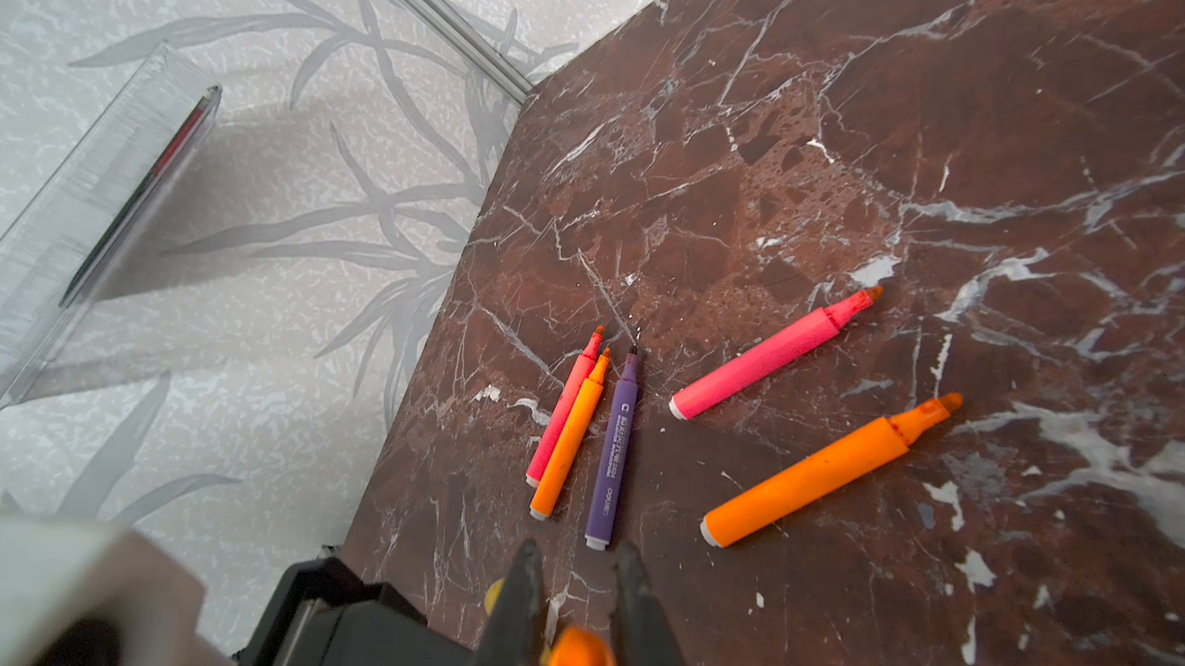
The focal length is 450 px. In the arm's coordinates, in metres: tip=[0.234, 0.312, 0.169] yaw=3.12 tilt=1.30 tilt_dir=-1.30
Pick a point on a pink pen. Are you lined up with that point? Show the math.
Pink pen: pixel (823, 322)
Where the gripper would land if lowered straight down: (861, 629)
Gap right in the picture ≈ 0.035 m (measured in the arm's xy plane; from this camera angle, the point appears left of the landing spot)
Gap up in the picture ≈ 0.114 m
Picture right, in the arm's axes = (cos(yaw), sin(yaw)) = (cos(3.12), sin(3.12)) = (-1.000, 0.022)
Picture up, in the arm's axes = (-sin(yaw), cos(yaw)) = (-0.022, -1.000)
Move = gap right · picture right + gap up · picture up = 0.035 · (-1.000, 0.022) + 0.114 · (-0.022, -1.000) = (-0.038, -0.113) m
New position = tip + move = (0.234, 0.312) + (-0.038, -0.113) = (0.196, 0.199) m
Distance to move = √((-0.038)² + (-0.113)²) = 0.119 m
Lined up (within 0.02 m)? 0.119 ≥ 0.02, so no
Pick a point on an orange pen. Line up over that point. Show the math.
Orange pen: pixel (877, 443)
Where the gripper would land if lowered straight down: (861, 629)
Gap right in the picture ≈ 0.034 m
Gap up in the picture ≈ 0.056 m
Picture right, in the arm's axes = (cos(yaw), sin(yaw)) = (cos(3.12), sin(3.12)) = (-1.000, 0.022)
Picture up, in the arm's axes = (-sin(yaw), cos(yaw)) = (-0.022, -1.000)
Move = gap right · picture right + gap up · picture up = 0.034 · (-1.000, 0.022) + 0.056 · (-0.022, -1.000) = (-0.035, -0.055) m
New position = tip + move = (0.234, 0.312) + (-0.035, -0.055) = (0.199, 0.257) m
Distance to move = √((-0.035)² + (-0.055)²) = 0.065 m
Lined up already (within 0.02 m)? 0.065 ≥ 0.02, so no
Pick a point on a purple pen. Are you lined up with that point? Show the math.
Purple pen: pixel (603, 510)
Where the gripper would land if lowered straight down: (861, 629)
Gap right in the picture ≈ -0.119 m
Gap up in the picture ≈ 0.067 m
Picture right, in the arm's axes = (cos(yaw), sin(yaw)) = (cos(3.12), sin(3.12)) = (-1.000, 0.022)
Picture up, in the arm's axes = (-sin(yaw), cos(yaw)) = (-0.022, -1.000)
Move = gap right · picture right + gap up · picture up = -0.119 · (-1.000, 0.022) + 0.067 · (-0.022, -1.000) = (0.118, -0.070) m
New position = tip + move = (0.234, 0.312) + (0.118, -0.070) = (0.352, 0.242) m
Distance to move = √(0.118² + (-0.070)²) = 0.137 m
Lined up (within 0.02 m)? 0.137 ≥ 0.02, so no
